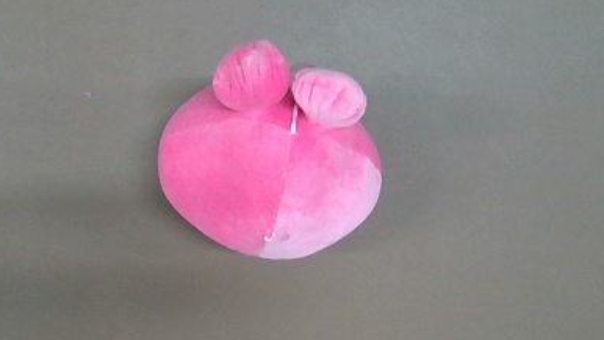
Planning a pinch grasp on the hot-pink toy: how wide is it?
17.8 centimetres
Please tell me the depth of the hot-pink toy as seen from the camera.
44.9 centimetres
